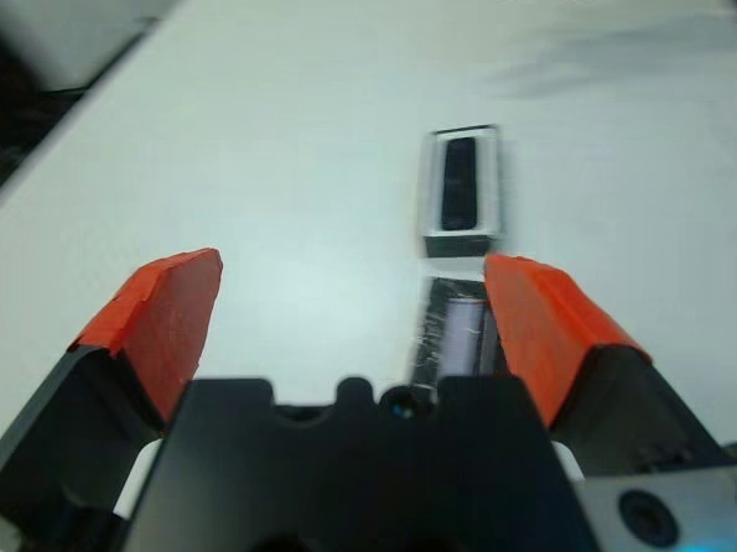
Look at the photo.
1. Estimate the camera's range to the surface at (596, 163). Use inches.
about 10.1 in
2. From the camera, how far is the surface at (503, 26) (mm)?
about 363 mm
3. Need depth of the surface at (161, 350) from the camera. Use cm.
about 8.5 cm
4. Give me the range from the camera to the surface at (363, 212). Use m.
about 0.289 m
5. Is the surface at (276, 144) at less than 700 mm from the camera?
yes
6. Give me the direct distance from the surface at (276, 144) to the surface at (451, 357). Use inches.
about 10.8 in
